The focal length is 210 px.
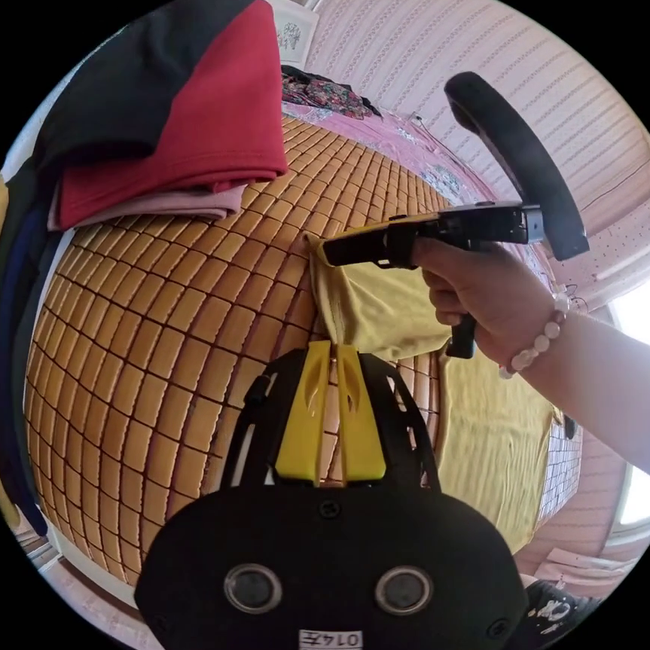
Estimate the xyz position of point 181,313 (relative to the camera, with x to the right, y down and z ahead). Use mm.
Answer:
(-158, -15, 204)

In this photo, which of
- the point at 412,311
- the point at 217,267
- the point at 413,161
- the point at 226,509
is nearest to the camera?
the point at 226,509

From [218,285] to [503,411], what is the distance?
567 mm

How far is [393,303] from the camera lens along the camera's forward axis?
0.955ft

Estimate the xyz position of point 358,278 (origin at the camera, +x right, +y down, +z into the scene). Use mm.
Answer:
(45, -64, 284)

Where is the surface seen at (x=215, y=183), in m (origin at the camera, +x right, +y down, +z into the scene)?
(-0.135, -0.176, 0.211)

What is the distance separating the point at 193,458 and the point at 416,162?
1091 millimetres

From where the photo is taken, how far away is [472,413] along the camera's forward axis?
0.297 meters

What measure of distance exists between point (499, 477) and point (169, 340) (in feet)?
1.984

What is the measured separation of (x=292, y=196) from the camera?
13.32 inches

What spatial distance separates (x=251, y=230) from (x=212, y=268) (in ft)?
0.278

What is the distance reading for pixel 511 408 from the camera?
34.5 cm

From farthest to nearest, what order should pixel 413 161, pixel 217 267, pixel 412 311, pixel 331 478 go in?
pixel 413 161 → pixel 412 311 → pixel 217 267 → pixel 331 478

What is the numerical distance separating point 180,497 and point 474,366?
19.11 inches

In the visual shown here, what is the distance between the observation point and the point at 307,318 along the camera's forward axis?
254 millimetres

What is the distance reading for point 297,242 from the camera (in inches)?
11.72

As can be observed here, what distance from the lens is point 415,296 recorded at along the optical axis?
30.5cm

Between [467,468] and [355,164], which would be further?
[355,164]

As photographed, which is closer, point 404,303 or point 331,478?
point 331,478

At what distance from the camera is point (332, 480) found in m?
0.192

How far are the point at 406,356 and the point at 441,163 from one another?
124.9cm

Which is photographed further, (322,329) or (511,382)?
(511,382)

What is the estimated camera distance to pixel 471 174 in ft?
3.602
